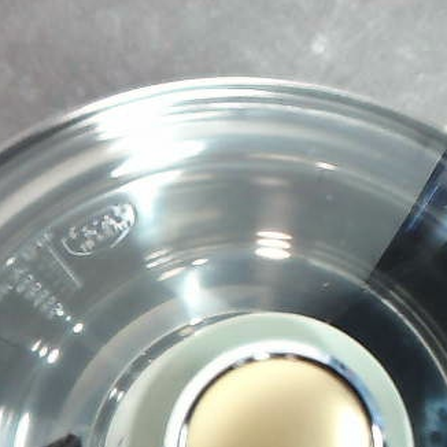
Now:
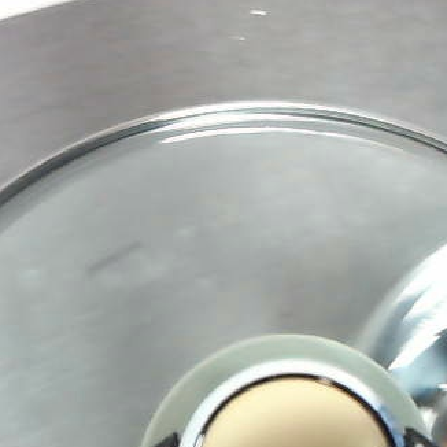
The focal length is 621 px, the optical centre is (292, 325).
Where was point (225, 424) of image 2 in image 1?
moved
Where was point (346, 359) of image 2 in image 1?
moved
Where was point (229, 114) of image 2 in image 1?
out of view
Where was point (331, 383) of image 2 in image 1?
moved
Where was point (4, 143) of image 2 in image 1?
out of view
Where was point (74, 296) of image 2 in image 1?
out of view
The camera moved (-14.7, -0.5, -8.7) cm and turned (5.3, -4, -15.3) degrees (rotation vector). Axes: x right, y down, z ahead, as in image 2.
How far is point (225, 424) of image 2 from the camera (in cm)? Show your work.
Same point in image 1: it moved, so can't triangulate
Depth by eye ≈ 11.4 cm
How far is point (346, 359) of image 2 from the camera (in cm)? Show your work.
Same point in image 1: it moved, so can't triangulate
Depth by eye ≈ 12.6 cm
